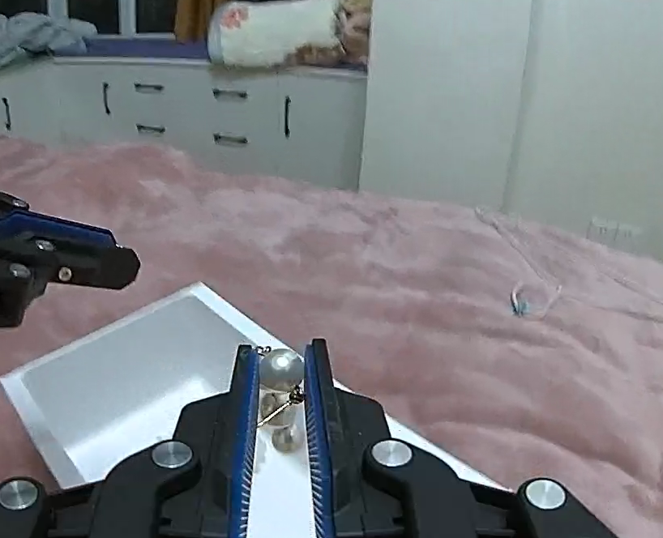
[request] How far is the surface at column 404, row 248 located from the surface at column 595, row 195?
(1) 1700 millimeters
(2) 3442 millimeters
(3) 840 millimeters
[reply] (3)
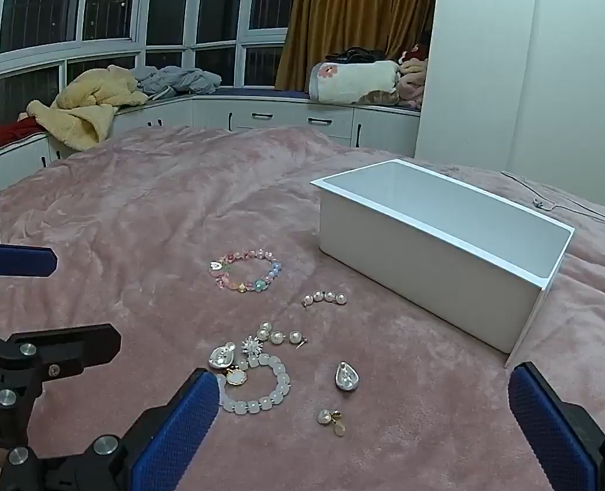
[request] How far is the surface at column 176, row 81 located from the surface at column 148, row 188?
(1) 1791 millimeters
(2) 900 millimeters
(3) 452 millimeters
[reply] (1)
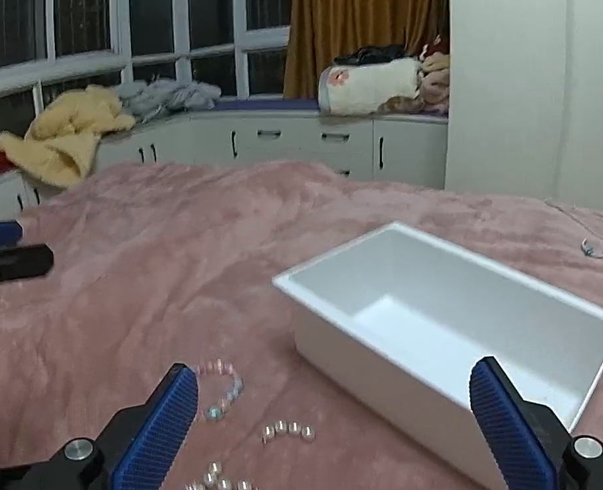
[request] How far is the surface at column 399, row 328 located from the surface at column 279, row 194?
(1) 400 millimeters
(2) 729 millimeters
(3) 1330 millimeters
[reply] (1)
